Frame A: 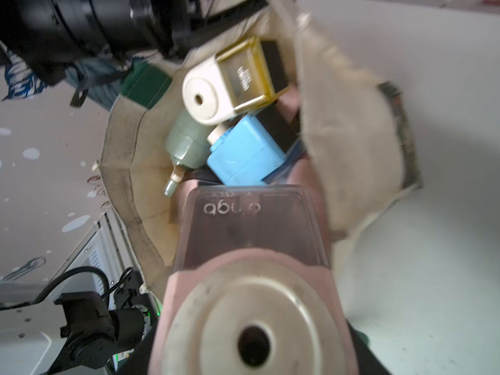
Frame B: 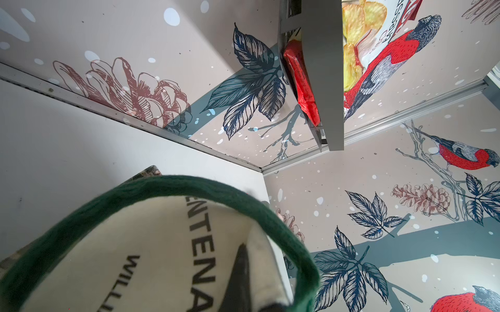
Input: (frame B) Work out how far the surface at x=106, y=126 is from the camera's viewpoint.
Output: About 32.2 cm.
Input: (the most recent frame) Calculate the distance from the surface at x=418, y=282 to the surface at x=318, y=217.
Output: About 37.8 cm.
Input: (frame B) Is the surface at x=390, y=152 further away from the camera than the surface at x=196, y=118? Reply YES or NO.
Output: YES.
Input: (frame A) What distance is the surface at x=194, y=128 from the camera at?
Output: About 23.0 cm.
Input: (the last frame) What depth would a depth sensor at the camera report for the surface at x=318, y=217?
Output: About 84.1 cm.
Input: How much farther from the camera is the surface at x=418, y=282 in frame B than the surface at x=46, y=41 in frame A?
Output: 45.8 cm.
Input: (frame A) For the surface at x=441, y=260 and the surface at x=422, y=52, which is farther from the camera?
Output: The surface at x=422, y=52.
